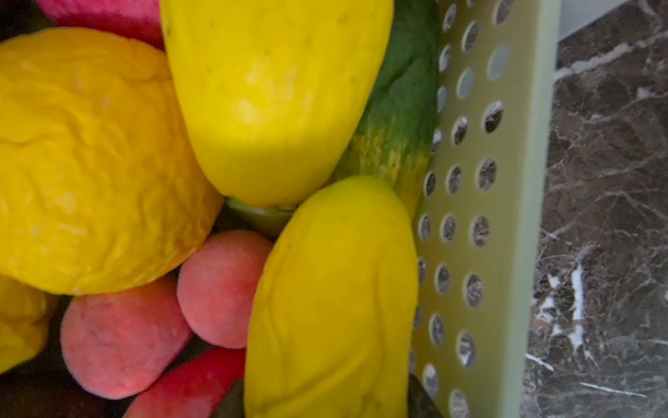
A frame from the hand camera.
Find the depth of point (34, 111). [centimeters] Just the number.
7.1
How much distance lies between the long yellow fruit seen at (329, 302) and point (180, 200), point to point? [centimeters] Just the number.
4.9
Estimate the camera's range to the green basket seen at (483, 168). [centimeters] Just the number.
9.7
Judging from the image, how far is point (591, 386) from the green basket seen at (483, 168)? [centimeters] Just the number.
15.3
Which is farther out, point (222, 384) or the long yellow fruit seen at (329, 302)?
point (222, 384)
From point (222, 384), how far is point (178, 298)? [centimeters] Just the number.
3.1
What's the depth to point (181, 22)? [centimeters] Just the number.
6.7
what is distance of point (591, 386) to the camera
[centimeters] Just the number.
17.6
